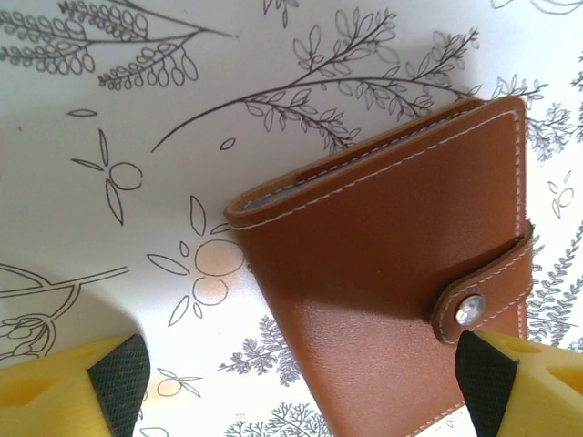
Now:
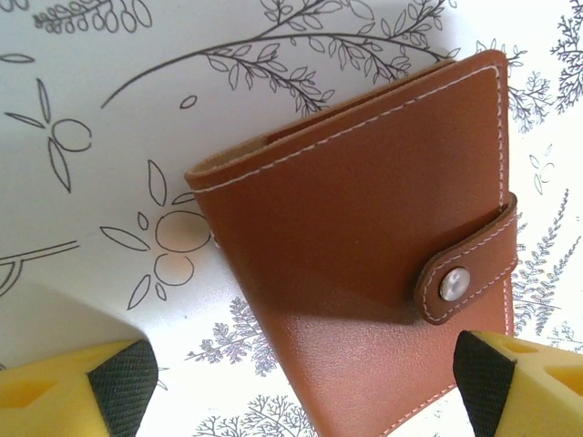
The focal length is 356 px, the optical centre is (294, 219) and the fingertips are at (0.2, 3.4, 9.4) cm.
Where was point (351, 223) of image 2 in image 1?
[373, 255]
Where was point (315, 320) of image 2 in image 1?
[337, 341]
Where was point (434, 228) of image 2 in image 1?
[451, 259]
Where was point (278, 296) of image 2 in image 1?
[303, 316]
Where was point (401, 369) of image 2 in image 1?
[416, 385]
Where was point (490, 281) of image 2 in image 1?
[505, 307]
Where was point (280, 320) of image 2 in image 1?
[304, 337]
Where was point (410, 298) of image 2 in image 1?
[427, 322]
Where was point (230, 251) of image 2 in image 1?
[261, 279]
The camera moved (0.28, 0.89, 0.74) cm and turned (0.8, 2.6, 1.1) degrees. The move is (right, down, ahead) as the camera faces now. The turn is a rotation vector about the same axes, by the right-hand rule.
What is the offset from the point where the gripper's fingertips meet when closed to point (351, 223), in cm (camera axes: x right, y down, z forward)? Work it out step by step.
In image 1: (373, 255)
Lens distortion: small
Corrected for the turn = (373, 255) rotated by (-0.8, -2.6, -1.1) degrees = (357, 258)
Parallax in y = 258 - 223 = 35 px
Pixels from centre = 258 - 219 = 39 px
Depth = (focal length × move down - pixels from centre × move ahead) / parallax = (356 × 0.89 - 39 × 0.74) / 35 = (316.84 - 28.86) / 35 = 287.98 / 35 = 8.2 cm
Right of the camera = (x - centre x) × depth / focal length = (351 - 294) × 8.2 / 356 = 1.3 cm
Down from the camera = (y - centre y) × depth / focal length = (223 - 219) × 8.2 / 356 = 0.1 cm
From the fingertips = (right, down, depth) - fingertips = (1.3, 0.1, 8.2) - (0.2, 3.4, 9.4) = (1.1, -3.3, -1.2) cm
Would closing now pinch that exact spot? no
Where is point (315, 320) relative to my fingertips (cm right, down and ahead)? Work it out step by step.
In image 1: (337, 341)
Lens distortion: small
Corrected for the turn = (337, 341) rotated by (-0.8, -2.6, -1.1) degrees = (323, 345)
Parallax in y = 345 - 320 = 25 px
Pixels from centre = 345 - 219 = 126 px
Depth = (focal length × move down - pixels from centre × move ahead) / parallax = (356 × 0.89 - 126 × 0.74) / 25 = (316.84 - 93.24) / 25 = 223.6 / 25 = 8.9 cm
Right of the camera = (x - centre x) × depth / focal length = (315 - 294) × 8.9 / 356 = 0.5 cm
Down from the camera = (y - centre y) × depth / focal length = (320 - 219) × 8.9 / 356 = 2.5 cm
From the fingertips = (right, down, depth) - fingertips = (0.5, 2.5, 8.9) - (0.2, 3.4, 9.4) = (0.3, -0.9, -0.5) cm
Would closing now pinch that exact spot? yes
